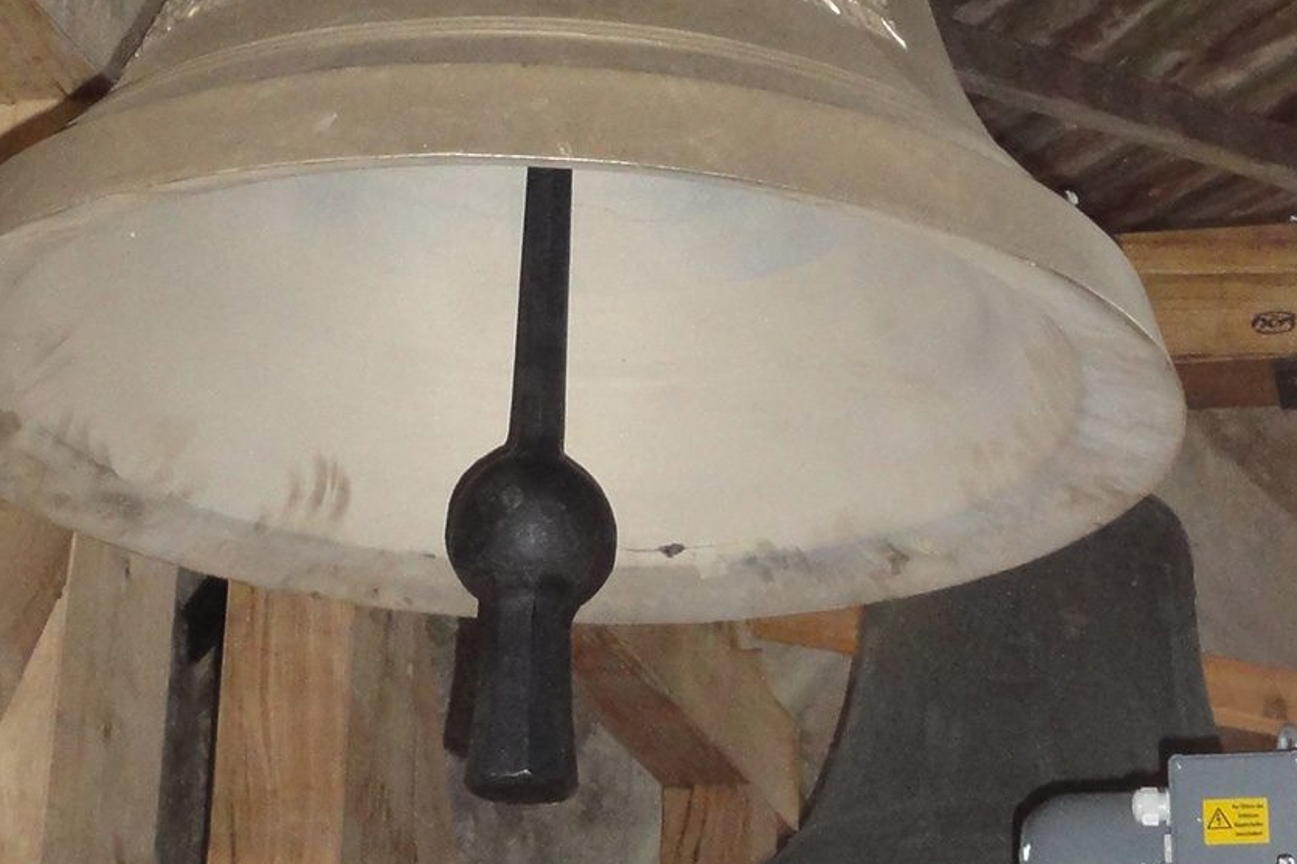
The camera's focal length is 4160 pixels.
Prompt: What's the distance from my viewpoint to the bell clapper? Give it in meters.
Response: 2.93

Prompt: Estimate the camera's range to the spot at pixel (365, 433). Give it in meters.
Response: 3.49

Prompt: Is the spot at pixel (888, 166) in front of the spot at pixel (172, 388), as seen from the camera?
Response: yes

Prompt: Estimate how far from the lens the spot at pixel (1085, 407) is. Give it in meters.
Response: 3.19

